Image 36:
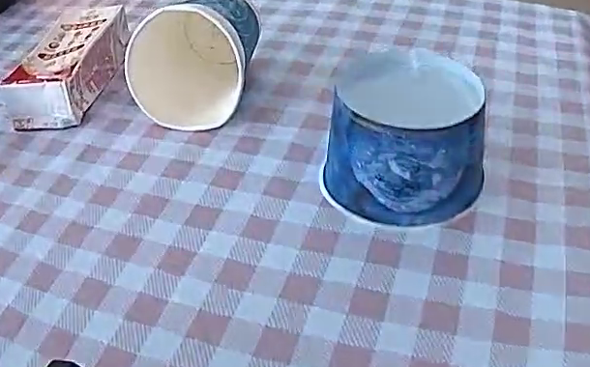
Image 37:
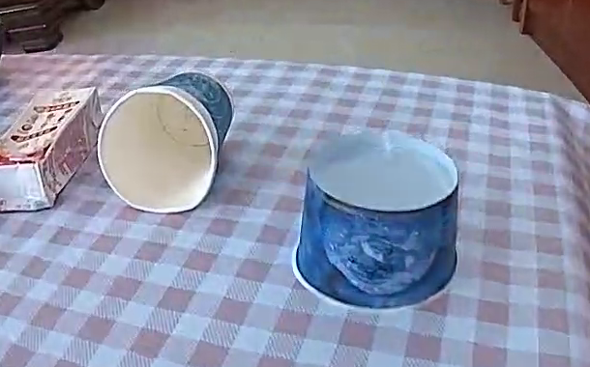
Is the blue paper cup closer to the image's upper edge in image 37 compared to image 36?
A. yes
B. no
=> B
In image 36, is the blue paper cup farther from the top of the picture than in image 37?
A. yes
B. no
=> B
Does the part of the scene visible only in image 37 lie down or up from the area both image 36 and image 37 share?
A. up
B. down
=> A
